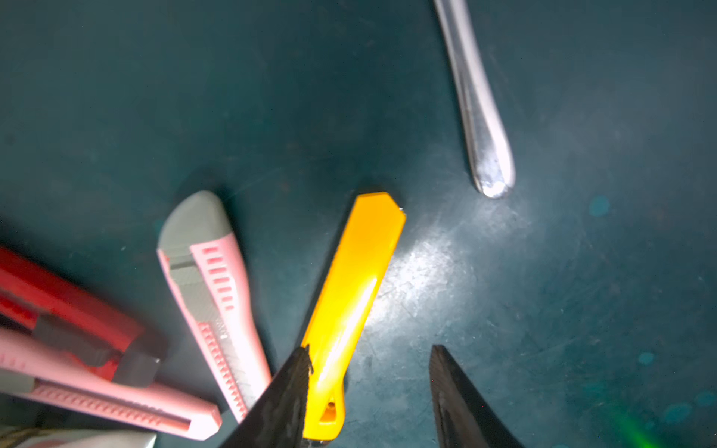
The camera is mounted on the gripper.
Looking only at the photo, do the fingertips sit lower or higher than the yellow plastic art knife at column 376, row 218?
Lower.
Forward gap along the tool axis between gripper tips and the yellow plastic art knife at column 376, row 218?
About 4.1 cm.
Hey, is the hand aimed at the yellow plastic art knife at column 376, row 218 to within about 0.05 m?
yes
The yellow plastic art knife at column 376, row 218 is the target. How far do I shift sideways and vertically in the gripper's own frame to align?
Right: 0.6 cm, up: 3.7 cm.
